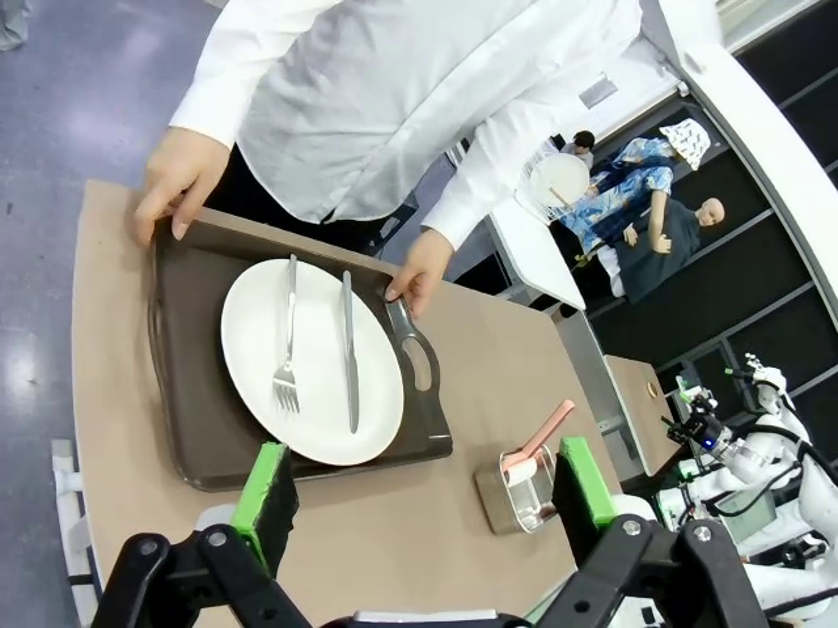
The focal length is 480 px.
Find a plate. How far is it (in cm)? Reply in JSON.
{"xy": [254, 317], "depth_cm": 49.2}
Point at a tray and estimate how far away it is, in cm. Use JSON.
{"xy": [216, 437], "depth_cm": 40.4}
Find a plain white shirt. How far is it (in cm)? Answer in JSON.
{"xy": [342, 98], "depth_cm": 54.9}
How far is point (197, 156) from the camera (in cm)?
40.5
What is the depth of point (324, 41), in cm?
49.5
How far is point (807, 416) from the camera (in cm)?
315.0
